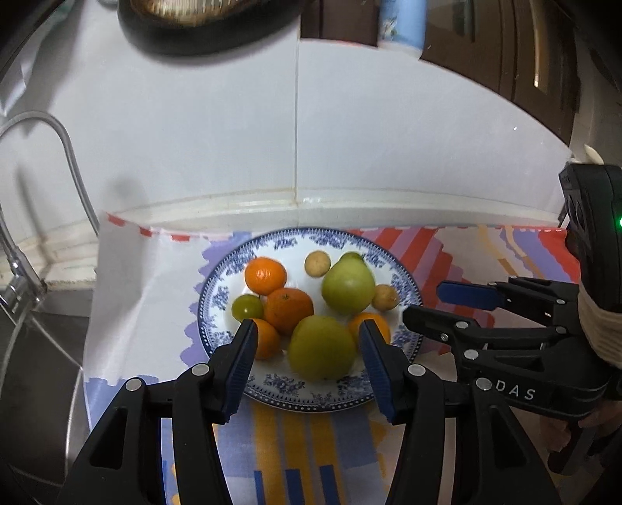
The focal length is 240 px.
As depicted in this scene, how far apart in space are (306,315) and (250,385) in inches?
2.82

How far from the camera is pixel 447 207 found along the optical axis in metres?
0.314

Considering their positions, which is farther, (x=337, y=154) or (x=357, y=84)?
(x=337, y=154)

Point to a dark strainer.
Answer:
(201, 23)

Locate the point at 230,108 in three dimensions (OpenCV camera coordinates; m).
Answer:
(-0.083, -0.166, 0.206)

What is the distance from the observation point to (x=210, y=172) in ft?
0.829

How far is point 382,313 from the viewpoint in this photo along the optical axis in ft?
0.713

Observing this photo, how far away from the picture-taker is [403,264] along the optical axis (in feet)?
0.836

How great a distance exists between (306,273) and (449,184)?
0.253m

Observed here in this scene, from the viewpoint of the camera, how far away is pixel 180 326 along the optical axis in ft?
0.669

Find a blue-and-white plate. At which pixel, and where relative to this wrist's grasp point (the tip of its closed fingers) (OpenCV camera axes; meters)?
(295,239), offset (-0.015, -0.065, 0.160)

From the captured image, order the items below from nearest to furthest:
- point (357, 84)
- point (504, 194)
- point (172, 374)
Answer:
1. point (172, 374)
2. point (357, 84)
3. point (504, 194)

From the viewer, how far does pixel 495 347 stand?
85mm

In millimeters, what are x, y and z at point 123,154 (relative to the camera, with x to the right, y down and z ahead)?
(-230, -137, 208)

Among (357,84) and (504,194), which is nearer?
(357,84)

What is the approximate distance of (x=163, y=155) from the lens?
0.225 meters

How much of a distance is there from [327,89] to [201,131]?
14.5cm

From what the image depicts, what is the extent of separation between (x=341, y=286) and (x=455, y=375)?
5.35 inches

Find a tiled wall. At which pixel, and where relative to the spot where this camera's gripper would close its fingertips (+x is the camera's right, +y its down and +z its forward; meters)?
(233,135), offset (-0.082, -0.177, 0.098)

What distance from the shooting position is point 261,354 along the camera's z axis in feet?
0.560
